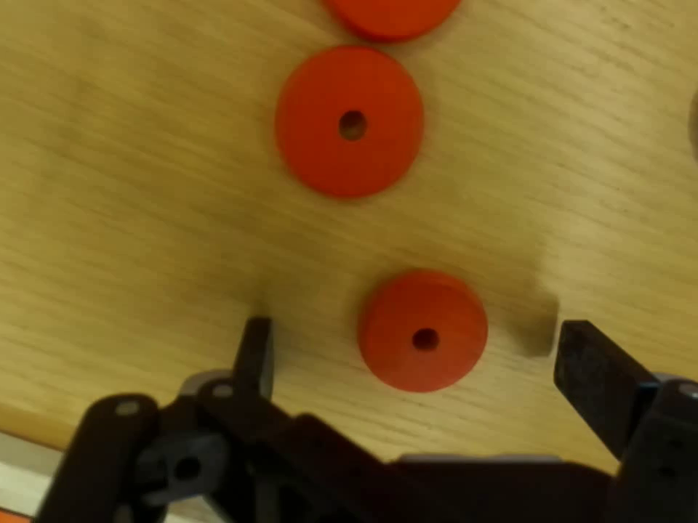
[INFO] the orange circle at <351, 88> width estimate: 0.036 m
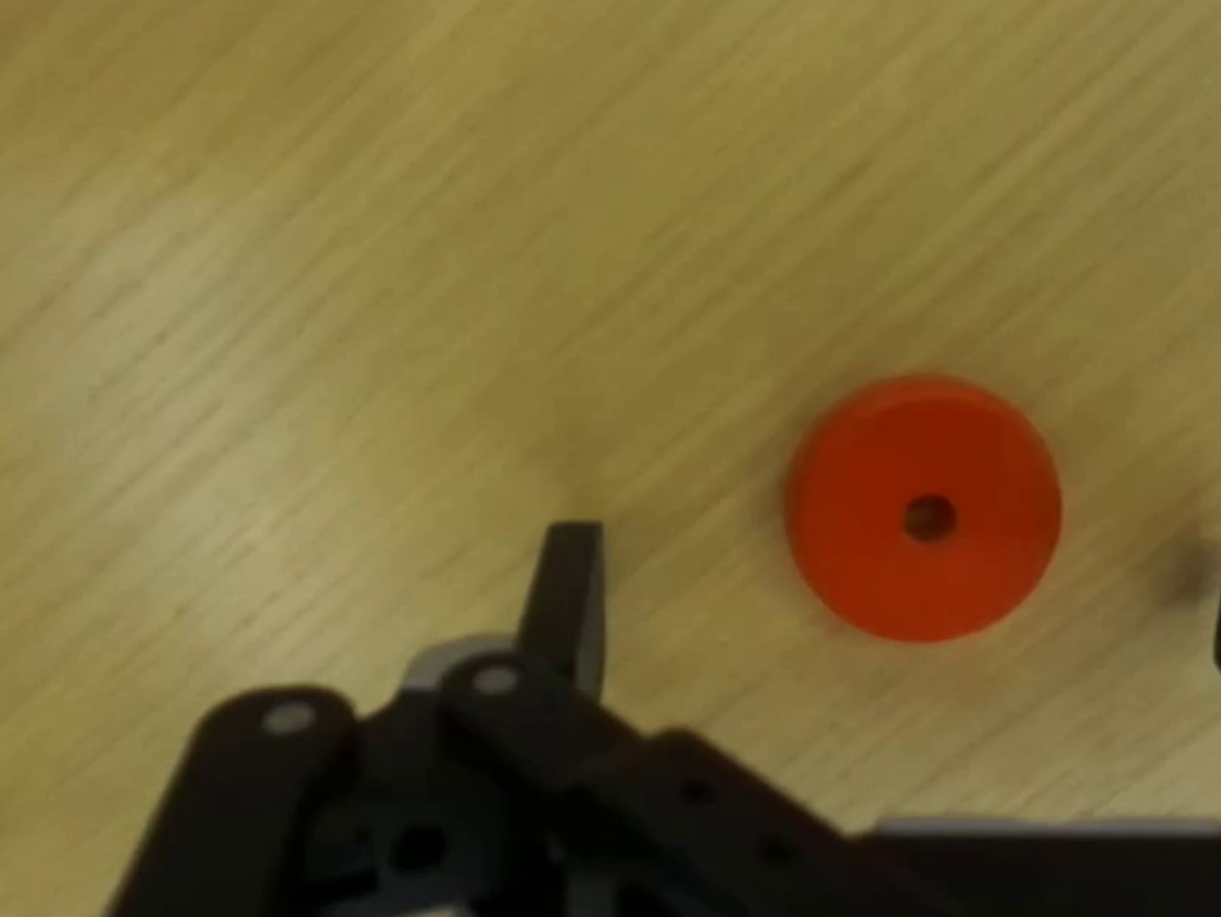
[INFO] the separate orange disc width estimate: 0.037 m
